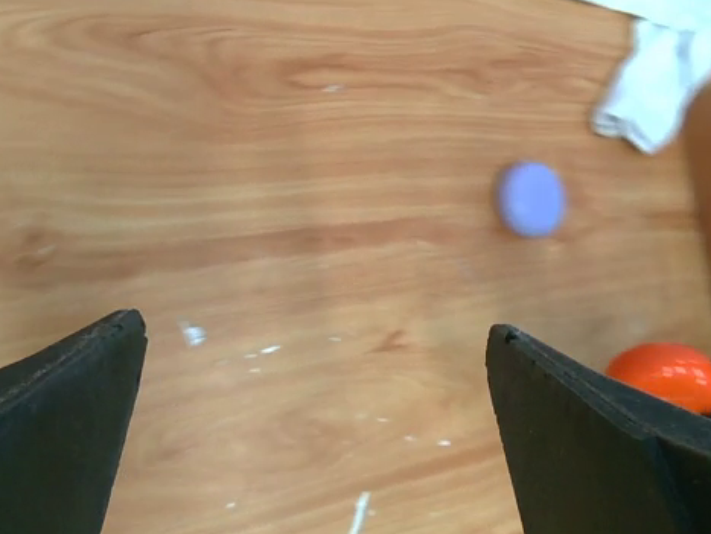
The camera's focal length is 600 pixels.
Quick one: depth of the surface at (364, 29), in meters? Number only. 0.355
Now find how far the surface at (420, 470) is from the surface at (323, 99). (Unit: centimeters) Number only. 22.1
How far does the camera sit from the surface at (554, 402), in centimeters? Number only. 10.8
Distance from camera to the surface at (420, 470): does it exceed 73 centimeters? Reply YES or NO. NO
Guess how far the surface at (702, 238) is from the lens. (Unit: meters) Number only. 0.510
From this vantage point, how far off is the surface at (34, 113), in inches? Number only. 10.2
